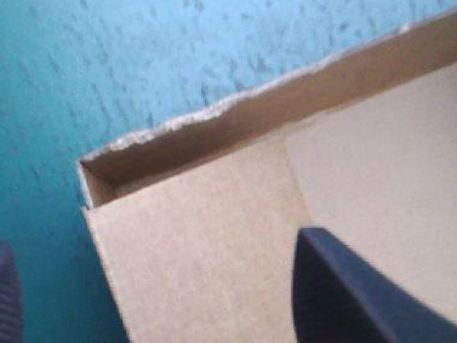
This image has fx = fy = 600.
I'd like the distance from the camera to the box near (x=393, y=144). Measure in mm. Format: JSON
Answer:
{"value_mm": 324}
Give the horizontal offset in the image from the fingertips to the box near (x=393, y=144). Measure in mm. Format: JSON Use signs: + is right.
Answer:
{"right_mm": 132}
